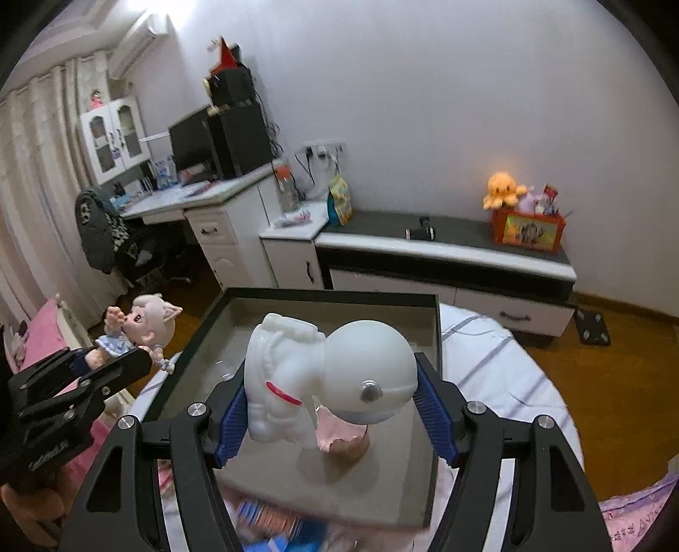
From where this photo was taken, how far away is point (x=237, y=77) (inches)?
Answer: Estimated at 34.8 in.
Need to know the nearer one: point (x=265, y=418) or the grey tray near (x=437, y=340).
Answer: Should be point (x=265, y=418).
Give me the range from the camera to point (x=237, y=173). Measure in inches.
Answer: Roughly 44.0 in.
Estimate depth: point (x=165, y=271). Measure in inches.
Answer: Close to 67.8 in.
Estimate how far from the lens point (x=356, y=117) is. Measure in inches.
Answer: Roughly 41.1 in from the viewpoint.
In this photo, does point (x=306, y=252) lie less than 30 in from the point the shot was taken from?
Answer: No
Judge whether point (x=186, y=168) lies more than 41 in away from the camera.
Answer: Yes
